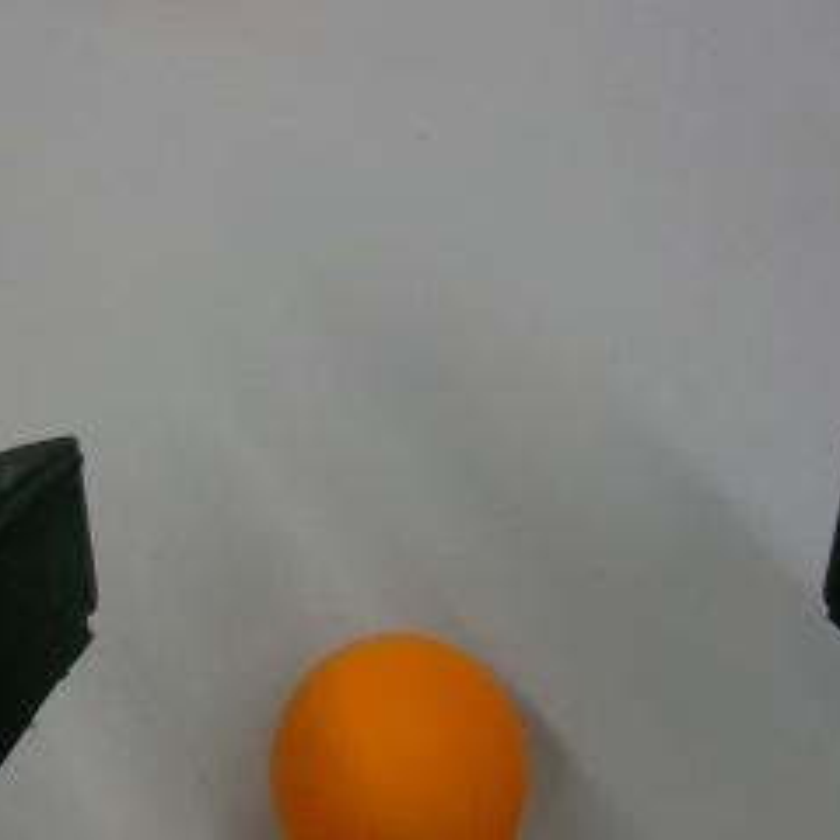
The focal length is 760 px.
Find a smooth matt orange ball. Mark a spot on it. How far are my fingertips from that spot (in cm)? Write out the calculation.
Where the fingertips would meet: at (454, 463), depth ≈ 11.2 cm
Smooth matt orange ball: at (400, 740), depth ≈ 10.6 cm
Ahead = object depth - fingertip depth = 10.6 - 11.2 = -0.6 cm
Right of the fingertips ≈ -0.8 cm
Down from the fingertips ≈ 3.8 cm
Straight-line distance = sqrt(ahead^2 + right^2 + down^2) = sqrt((-0.6)^2 + (-0.8)^2 + 3.8^2) = 3.9 cm
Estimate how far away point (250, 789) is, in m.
0.134
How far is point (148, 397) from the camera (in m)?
0.168
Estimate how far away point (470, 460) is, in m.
0.165
